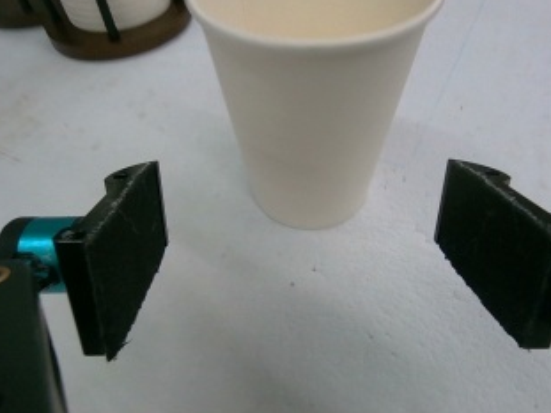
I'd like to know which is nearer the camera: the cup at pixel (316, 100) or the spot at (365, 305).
The cup at pixel (316, 100).
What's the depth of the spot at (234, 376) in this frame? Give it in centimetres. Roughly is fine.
About 13 cm.
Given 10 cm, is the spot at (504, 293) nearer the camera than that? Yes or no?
Yes.
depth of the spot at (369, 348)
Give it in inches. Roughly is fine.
About 5 in.
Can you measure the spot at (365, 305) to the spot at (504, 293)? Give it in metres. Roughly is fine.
About 0.07 m.
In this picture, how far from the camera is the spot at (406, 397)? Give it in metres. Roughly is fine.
About 0.12 m.
